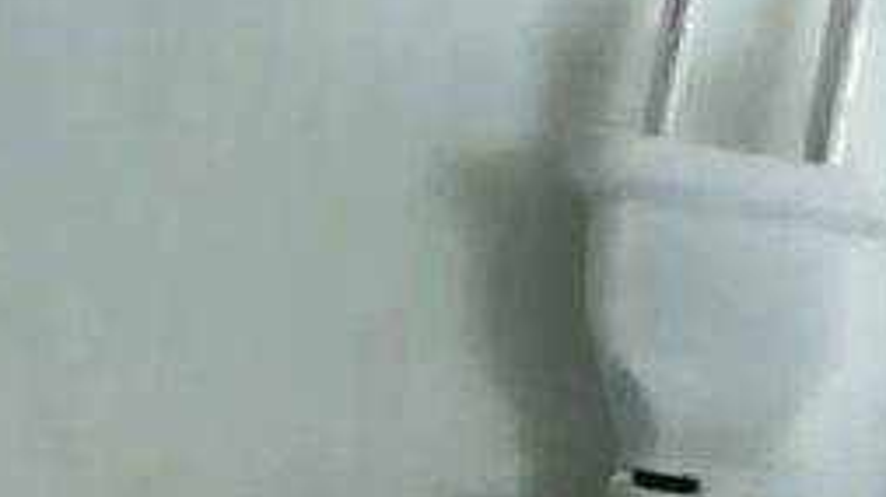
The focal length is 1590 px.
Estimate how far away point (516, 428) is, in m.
0.119
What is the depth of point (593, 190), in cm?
11.8
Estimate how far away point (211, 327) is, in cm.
11.6
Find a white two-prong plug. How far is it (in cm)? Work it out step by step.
Location: (723, 250)
Edge pixels: (593, 308), (845, 301)
Apparent size = √((845 - 593)² + (308 - 301)²) = 252 px
True size ≈ 1.9 cm
Distance from the camera = focal length · true size / apparent size = 1590 · 1.9 / 252 = 12.0 cm
